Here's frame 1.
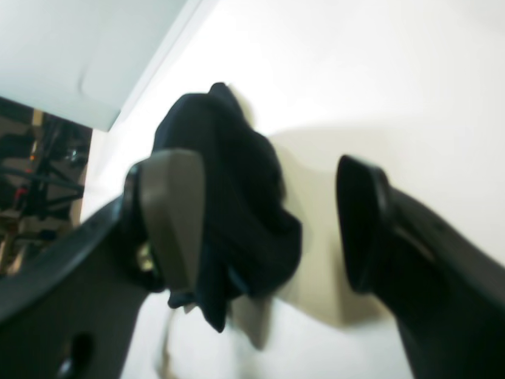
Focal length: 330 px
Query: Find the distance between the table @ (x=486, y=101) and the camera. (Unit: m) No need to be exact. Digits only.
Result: 0.19
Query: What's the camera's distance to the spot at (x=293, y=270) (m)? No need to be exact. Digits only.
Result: 0.26
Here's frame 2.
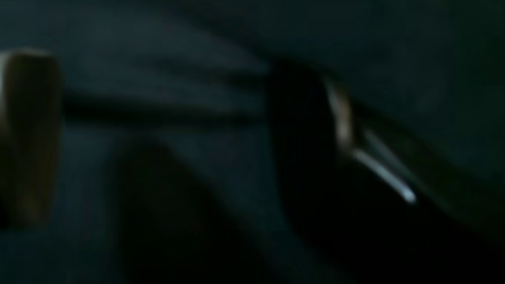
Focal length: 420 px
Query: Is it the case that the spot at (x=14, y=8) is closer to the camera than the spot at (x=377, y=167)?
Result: no
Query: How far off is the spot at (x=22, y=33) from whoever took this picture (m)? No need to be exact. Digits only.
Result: 0.11
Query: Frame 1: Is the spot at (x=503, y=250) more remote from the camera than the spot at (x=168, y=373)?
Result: no
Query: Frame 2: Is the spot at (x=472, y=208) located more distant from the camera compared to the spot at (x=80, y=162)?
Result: no
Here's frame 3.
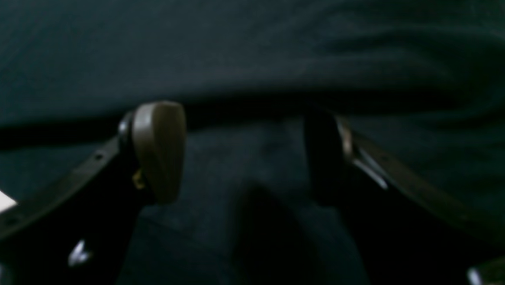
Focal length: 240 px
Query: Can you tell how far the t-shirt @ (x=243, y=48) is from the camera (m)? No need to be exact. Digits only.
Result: 0.17
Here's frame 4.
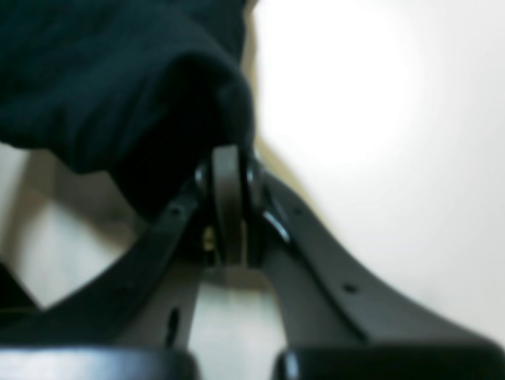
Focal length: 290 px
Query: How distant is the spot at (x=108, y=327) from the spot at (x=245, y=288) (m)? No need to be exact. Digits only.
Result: 0.11
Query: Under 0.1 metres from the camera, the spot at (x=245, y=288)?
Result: no
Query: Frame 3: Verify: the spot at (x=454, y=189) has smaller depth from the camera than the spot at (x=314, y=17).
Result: yes
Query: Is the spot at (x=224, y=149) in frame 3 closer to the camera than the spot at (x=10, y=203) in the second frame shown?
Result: no
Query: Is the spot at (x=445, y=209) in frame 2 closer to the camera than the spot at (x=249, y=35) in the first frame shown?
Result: yes
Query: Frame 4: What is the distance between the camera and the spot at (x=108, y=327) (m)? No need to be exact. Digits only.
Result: 0.05
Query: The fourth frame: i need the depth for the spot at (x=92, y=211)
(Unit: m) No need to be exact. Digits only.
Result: 0.24
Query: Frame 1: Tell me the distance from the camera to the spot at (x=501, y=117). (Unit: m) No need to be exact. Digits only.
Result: 0.18
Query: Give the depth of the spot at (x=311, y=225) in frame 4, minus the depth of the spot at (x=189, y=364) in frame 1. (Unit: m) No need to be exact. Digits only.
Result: -0.26
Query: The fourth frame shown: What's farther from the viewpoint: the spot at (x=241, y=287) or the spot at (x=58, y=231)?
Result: spot at (x=58, y=231)
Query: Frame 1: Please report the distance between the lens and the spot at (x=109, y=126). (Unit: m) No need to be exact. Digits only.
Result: 0.86
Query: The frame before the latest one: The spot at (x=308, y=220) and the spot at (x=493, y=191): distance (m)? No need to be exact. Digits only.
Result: 0.08
